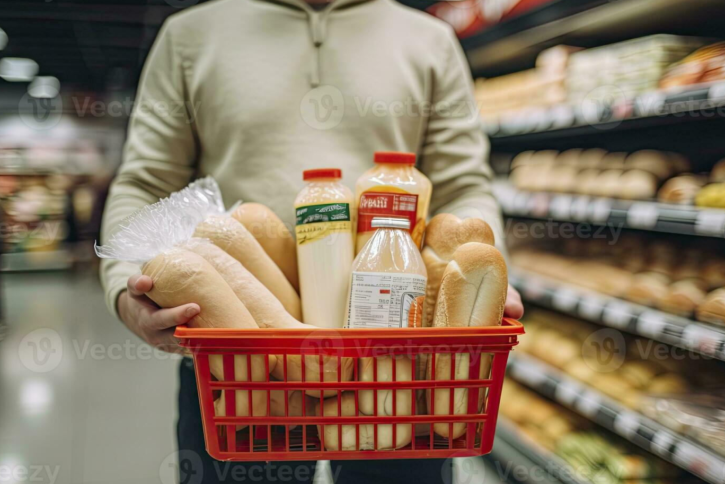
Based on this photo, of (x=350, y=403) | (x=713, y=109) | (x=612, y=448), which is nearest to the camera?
(x=350, y=403)

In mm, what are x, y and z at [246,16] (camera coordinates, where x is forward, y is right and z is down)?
(1247, -268, -520)

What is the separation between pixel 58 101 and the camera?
4.18 m

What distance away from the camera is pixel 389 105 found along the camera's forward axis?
1.24 metres

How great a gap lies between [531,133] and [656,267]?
41.1 inches

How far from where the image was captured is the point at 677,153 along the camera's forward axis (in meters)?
2.55

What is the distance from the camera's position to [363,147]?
48.8 inches

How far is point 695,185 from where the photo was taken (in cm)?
208

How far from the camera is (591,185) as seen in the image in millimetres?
2502

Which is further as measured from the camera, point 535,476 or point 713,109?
point 535,476

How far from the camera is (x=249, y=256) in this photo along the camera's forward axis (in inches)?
34.3

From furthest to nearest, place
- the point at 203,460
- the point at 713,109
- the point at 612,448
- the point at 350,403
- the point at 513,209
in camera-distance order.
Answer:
the point at 513,209 > the point at 612,448 > the point at 713,109 > the point at 203,460 > the point at 350,403

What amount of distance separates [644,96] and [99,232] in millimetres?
4068

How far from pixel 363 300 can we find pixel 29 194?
13.3ft

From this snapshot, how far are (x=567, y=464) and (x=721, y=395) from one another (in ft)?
2.44

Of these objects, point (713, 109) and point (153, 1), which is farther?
point (153, 1)

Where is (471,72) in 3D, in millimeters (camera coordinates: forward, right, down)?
(3975, 805, -1246)

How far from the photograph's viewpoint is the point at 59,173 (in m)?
4.21

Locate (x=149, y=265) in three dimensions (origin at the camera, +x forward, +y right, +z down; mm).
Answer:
(753, -299, 33)

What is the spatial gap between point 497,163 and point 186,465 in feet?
10.7

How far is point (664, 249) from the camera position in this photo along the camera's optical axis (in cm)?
240

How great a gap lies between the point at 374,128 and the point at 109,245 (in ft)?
2.15

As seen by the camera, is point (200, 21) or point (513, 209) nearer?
point (200, 21)
